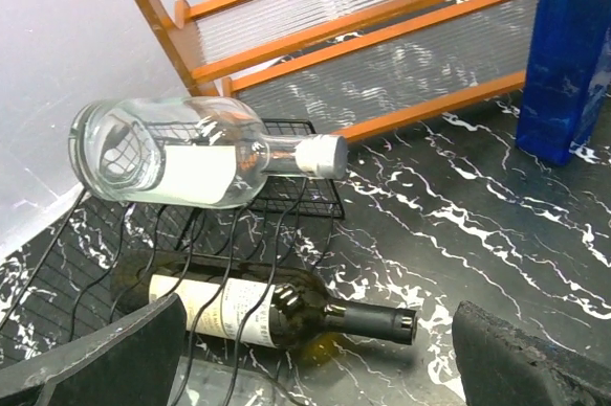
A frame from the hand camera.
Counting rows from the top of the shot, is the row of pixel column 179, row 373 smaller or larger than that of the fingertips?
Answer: larger
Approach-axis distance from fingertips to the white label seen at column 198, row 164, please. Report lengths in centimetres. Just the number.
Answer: 21.6
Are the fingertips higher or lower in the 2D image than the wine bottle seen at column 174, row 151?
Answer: lower
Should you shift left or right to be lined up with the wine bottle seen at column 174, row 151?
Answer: left
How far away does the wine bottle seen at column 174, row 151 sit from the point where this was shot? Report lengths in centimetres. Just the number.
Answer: 38.9
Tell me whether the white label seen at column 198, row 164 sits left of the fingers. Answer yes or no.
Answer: yes
